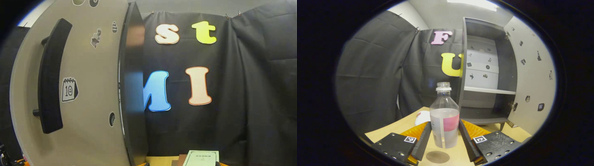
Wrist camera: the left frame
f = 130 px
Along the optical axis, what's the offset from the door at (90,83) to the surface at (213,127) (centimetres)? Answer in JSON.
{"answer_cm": 45.7}
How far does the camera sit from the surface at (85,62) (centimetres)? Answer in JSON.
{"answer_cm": 23.8}
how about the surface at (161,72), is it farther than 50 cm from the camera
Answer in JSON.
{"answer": true}
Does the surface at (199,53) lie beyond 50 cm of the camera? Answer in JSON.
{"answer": true}
